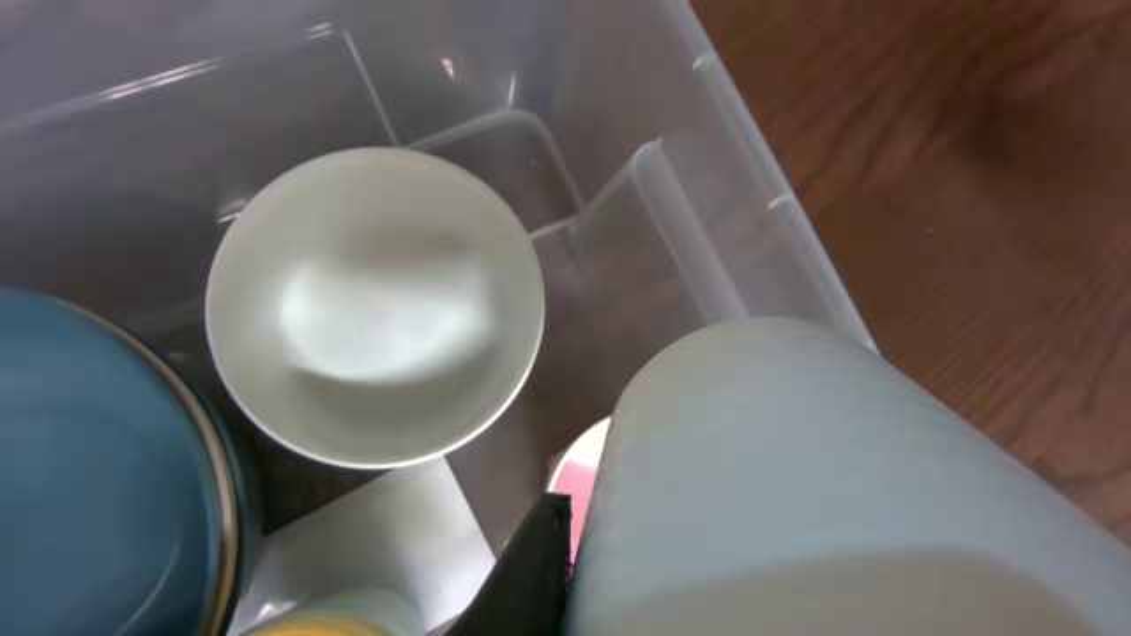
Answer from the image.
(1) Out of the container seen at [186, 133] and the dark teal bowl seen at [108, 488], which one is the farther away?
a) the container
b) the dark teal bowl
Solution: a)
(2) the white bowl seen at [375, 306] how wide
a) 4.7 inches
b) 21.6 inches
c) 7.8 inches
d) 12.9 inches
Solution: a)
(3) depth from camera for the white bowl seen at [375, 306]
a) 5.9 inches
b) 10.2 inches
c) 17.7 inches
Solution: b)
